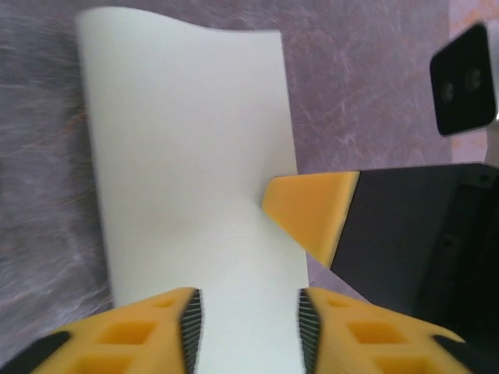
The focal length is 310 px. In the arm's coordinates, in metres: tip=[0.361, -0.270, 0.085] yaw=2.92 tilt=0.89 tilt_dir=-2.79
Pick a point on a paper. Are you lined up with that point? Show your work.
Paper: at (187, 171)
Going straight down, the gripper lands at: (145, 262)
Gap right in the picture: about 0.022 m
Gap up in the picture: about 0.042 m
Picture right, in the arm's axes = (cos(yaw), sin(yaw)) = (cos(2.92), sin(2.92)) = (-0.976, 0.220)
Picture up, in the arm's axes = (-sin(yaw), cos(yaw)) = (-0.220, -0.976)
Move = gap right * picture right + gap up * picture up = 0.022 * (-0.976, 0.220) + 0.042 * (-0.220, -0.976) = (-0.031, -0.036) m
Target = tip + move = (0.361, -0.270) + (-0.031, -0.036) = (0.330, -0.306) m
Distance to move = sqrt((-0.031)^2 + (-0.036)^2) = 0.048 m
Lined up (within 0.02 m)? 0.048 >= 0.02, so no
